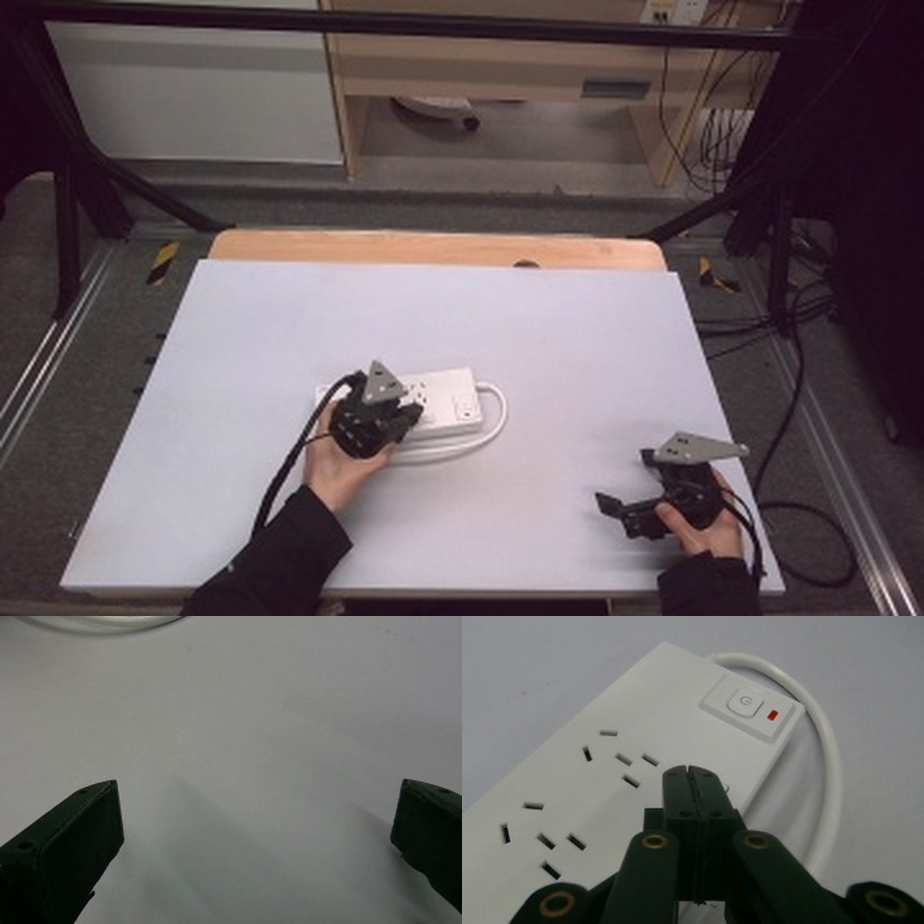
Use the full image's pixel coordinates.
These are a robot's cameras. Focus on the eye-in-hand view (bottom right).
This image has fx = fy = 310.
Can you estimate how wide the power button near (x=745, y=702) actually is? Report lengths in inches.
0.5 in

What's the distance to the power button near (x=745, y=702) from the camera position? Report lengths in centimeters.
Approximately 14.2 cm.

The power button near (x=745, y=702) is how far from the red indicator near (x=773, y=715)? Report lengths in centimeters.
Roughly 1.4 cm.

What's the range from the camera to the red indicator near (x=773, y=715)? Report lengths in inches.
Somewhere near 5.5 in.

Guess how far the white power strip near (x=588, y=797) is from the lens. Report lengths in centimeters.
That's 11.9 cm.

